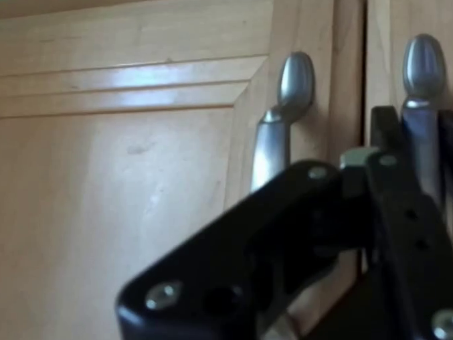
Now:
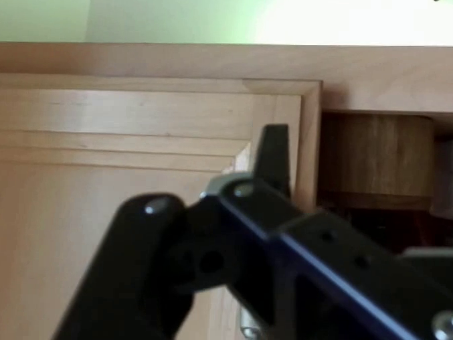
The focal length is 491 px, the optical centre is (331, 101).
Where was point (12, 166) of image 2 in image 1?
[0, 121]
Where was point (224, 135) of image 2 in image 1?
[236, 53]
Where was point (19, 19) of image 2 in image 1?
hidden
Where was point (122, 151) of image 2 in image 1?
[117, 89]
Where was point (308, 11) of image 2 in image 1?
hidden
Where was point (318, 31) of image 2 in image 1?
hidden
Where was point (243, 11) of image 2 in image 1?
hidden
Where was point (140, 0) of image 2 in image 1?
hidden
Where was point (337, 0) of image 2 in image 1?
out of view
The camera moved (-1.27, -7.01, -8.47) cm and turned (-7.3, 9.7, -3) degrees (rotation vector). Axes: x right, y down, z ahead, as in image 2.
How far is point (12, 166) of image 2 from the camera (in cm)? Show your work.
In image 1: (0, 121)
Lens distortion: small
With the camera's turn undone = (0, 121) rotated by (7.3, -9.7, 3) degrees = (-139, 34)
Shift in x = -139 − 12 = -151 px
Pixels from centre = -139 − 331 = -470 px
Depth = (focal length × move right − pixels from centre × move ahead) / shift = (491 × (-1.27) − (-470) × (-8.47)) / (-151) = (-623.57 − 3980.9) / (-151) = -4604.47 / (-151) = 30.5 cm
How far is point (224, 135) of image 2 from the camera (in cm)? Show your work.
In image 1: (236, 53)
Lens distortion: small
With the camera's turn undone = (236, 53) rotated by (7.3, -9.7, 3) degrees = (147, -23)
Shift in y = -23 − 135 = -158 px
Pixels from centre = -23 − 101 = -124 px
Depth = (focal length × move down − pixels from centre × move ahead) / shift = (491 × (-7.01) − (-124) × (-8.47)) / (-158) = (-3441.91 − 1050.28) / (-158) = -4492.19 / (-158) = 28.4 cm
